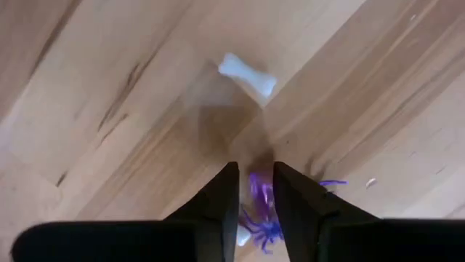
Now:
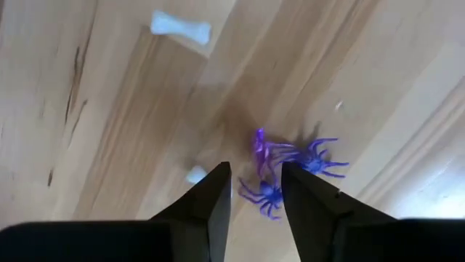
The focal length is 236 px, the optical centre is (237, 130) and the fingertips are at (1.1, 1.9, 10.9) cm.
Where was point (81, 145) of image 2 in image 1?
[106, 155]
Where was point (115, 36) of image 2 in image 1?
[180, 64]
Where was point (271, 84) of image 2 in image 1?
[313, 147]
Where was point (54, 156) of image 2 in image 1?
[75, 159]
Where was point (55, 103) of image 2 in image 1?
[94, 108]
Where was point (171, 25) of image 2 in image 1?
[239, 70]
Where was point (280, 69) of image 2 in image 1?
[326, 136]
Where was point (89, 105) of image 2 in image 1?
[128, 119]
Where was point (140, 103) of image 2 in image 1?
[181, 132]
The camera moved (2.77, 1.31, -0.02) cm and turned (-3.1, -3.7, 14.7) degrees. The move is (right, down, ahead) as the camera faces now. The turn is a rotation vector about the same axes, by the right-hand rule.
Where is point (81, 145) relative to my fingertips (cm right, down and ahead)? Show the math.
In image 1: (106, 155)
Lens distortion: small
Without the rotation = (106, 155) rotated by (3.1, 3.7, -14.7) degrees = (135, 171)
Disparity in x = 135 - 81 = 54 px
Pixels from centre = 135 - 237 = -102 px
Depth = (focal length × move right - pixels from centre × move ahead) / disparity = (236 × 2.77 - (-102) × (-0.02)) / 54 = (653.72 - 2.04) / 54 = 651.68 / 54 = 12.1 cm
Right of the camera = (x - centre x) × depth / focal length = (81 - 237) × 12.1 / 236 = -8.0 cm
Down from the camera = (y - centre y) × depth / focal length = (145 - 130) × 12.1 / 236 = 0.8 cm
Offset = (right, down, depth) - fingertips = (-8.0, 0.8, 12.1) - (1.1, 1.9, 10.9) = (-9.1, -1.1, 1.2) cm
Between the fingers? no
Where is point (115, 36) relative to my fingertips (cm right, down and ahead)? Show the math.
In image 1: (180, 64)
Lens distortion: small
Without the rotation = (180, 64) rotated by (3.1, 3.7, -14.7) degrees = (179, 66)
Disparity in x = 179 - 115 = 64 px
Pixels from centre = 179 - 237 = -58 px
Depth = (focal length × move right - pixels from centre × move ahead) / disparity = (236 × 2.77 - (-58) × (-0.02)) / 64 = (653.72 - 1.16) / 64 = 652.56 / 64 = 10.2 cm
Right of the camera = (x - centre x) × depth / focal length = (115 - 237) × 10.2 / 236 = -5.3 cm
Down from the camera = (y - centre y) × depth / focal length = (36 - 130) × 10.2 / 236 = -4.1 cm
Offset = (right, down, depth) - fingertips = (-5.3, -4.1, 10.2) - (1.1, 1.9, 10.9) = (-6.4, -6.0, -0.7) cm
Between the fingers? no
